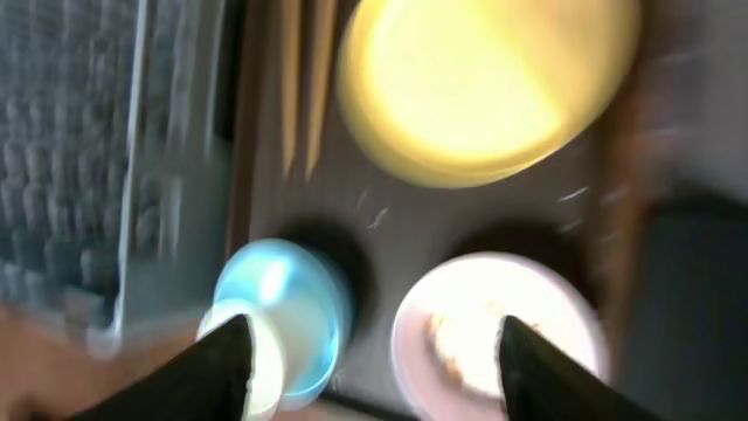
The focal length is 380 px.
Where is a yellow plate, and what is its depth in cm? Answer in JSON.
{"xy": [479, 80], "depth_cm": 26.8}
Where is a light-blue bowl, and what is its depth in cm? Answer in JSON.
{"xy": [276, 274], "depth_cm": 31.4}
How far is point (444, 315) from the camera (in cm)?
26.4
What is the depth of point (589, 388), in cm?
6.1
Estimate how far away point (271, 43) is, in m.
0.34
